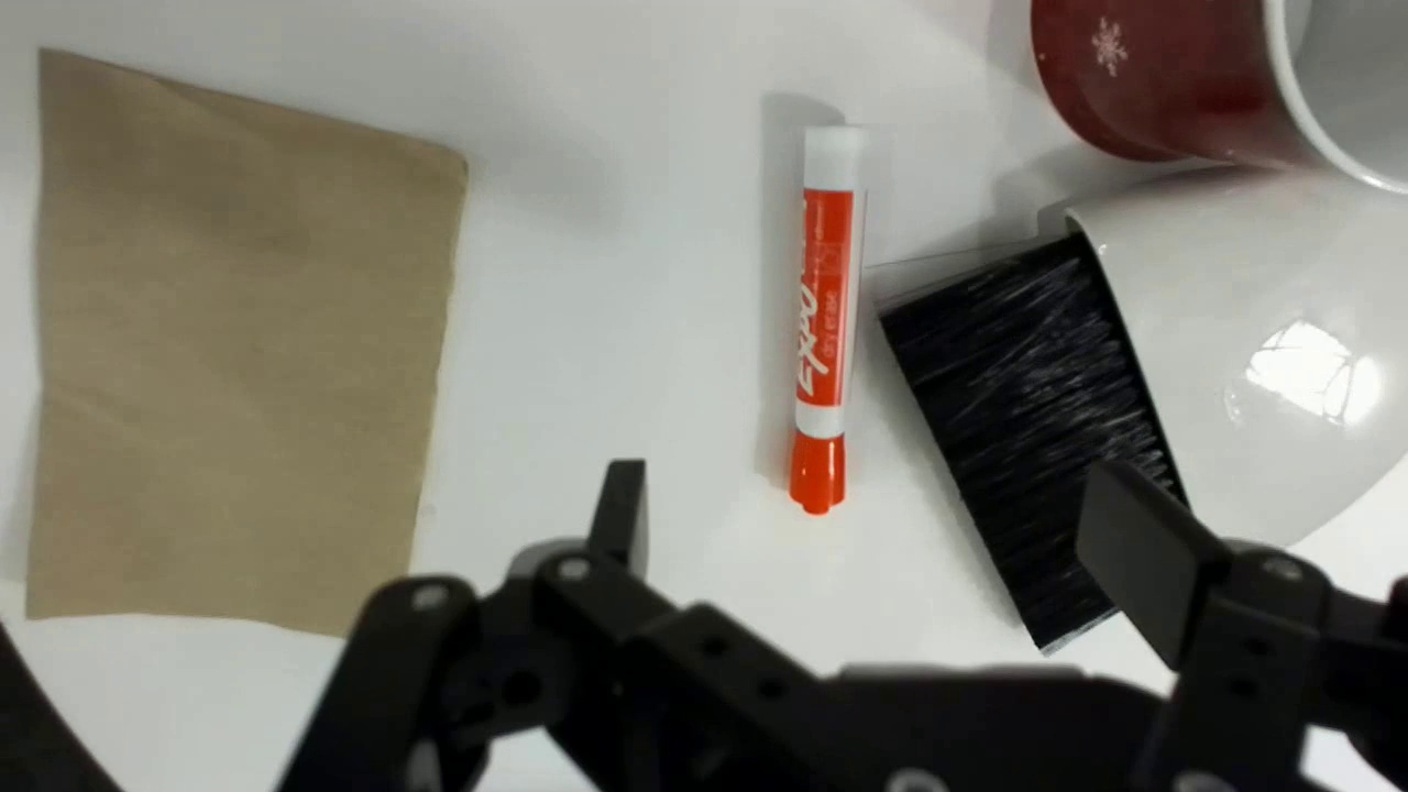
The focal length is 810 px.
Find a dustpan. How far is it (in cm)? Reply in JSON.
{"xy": [1243, 331], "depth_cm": 24.0}
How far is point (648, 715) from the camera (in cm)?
9.5
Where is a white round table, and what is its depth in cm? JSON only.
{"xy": [617, 353], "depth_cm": 24.9}
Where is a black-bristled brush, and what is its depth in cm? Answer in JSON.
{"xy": [1023, 429], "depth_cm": 25.0}
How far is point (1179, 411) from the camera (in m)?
0.248
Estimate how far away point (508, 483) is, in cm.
26.1
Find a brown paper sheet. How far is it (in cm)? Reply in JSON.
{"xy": [243, 353], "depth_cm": 23.5}
